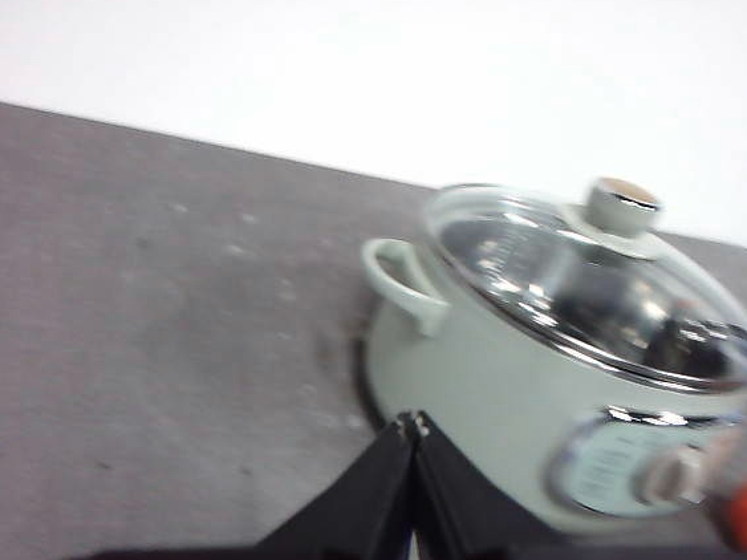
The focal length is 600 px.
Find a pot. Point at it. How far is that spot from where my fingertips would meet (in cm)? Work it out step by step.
Where the fingertips would meet: at (411, 431), depth ≈ 13.3 cm
Pot: at (571, 349), depth ≈ 30.1 cm
Ahead = object depth - fingertip depth = 30.1 - 13.3 = 16.8 cm
Right of the fingertips ≈ 8.0 cm
Down from the fingertips ≈ -0.7 cm
Distance = √(ahead² + right² + down²) = √(16.8² + 8.0² + (-0.7)²) = 18.6 cm
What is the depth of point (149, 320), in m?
0.44
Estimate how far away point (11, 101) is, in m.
0.67
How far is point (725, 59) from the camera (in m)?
0.91
